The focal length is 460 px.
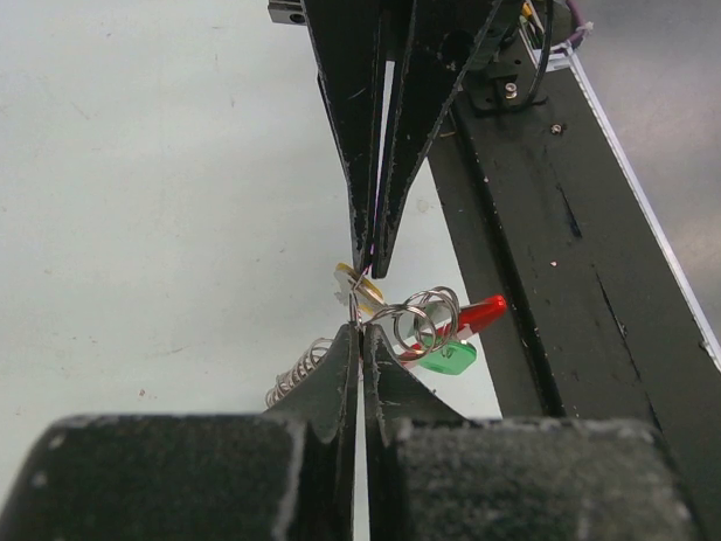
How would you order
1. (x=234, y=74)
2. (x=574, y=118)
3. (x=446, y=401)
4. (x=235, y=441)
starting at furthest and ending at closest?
(x=234, y=74) > (x=574, y=118) > (x=446, y=401) > (x=235, y=441)

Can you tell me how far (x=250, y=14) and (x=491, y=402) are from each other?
0.438 m

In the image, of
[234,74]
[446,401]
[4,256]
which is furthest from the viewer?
[234,74]

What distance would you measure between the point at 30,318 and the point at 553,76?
492mm

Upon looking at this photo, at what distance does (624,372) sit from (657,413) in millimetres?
33

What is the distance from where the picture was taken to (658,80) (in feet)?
1.395

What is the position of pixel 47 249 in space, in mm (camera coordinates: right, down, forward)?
(-255, -17, 372)

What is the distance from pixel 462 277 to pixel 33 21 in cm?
50.4

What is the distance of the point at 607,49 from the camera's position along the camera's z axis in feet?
1.446

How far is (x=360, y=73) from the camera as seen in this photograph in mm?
135

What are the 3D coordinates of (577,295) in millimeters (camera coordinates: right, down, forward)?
(166, 19, 345)

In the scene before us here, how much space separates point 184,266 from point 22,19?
34.6 centimetres

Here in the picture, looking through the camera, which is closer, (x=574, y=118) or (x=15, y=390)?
(x=15, y=390)

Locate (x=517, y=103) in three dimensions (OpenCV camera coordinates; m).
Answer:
(0.142, -0.152, 0.411)

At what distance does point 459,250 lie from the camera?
0.367 m

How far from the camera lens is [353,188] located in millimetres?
157

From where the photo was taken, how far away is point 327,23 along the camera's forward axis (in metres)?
0.127

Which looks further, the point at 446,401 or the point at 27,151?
the point at 27,151

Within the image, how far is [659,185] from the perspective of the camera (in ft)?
1.257

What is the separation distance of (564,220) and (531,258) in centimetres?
4.8

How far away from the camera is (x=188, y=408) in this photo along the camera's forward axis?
1.053ft

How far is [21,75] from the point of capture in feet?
1.459

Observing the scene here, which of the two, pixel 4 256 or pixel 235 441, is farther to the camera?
pixel 4 256
